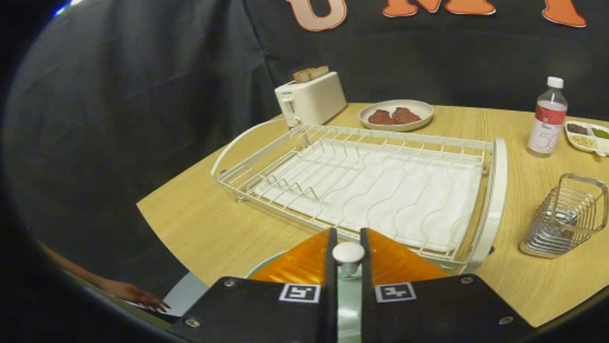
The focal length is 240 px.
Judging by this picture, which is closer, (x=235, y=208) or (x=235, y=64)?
(x=235, y=208)

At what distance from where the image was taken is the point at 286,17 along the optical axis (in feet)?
2.602

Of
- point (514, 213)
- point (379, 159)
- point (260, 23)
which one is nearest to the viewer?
point (514, 213)

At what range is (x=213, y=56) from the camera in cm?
93.0

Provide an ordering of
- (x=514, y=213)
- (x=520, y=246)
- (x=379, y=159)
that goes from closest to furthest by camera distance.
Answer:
(x=520, y=246) → (x=514, y=213) → (x=379, y=159)

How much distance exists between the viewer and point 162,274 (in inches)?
39.28

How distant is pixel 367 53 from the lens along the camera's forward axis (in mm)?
702

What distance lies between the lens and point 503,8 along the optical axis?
30.8 cm

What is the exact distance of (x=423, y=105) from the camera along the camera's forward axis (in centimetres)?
58.8

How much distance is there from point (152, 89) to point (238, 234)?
843 millimetres

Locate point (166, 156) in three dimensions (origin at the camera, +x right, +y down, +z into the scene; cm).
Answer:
(-63.3, -6.2, 96.1)

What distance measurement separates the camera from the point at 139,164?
0.874 metres

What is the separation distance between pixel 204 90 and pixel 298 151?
70.0 centimetres

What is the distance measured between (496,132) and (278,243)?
53.7cm

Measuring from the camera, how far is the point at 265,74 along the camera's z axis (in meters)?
1.060

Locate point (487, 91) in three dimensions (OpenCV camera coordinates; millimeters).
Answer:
(524, -261, 508)

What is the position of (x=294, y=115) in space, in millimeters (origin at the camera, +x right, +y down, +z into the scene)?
(-31, -185, 684)

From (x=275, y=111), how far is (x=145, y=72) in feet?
2.264

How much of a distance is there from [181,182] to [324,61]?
2.338 ft

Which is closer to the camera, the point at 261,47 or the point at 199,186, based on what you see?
the point at 199,186

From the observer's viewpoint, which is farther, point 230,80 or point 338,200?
point 230,80

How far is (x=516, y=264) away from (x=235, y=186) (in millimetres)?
547

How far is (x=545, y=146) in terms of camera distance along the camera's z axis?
0.889ft
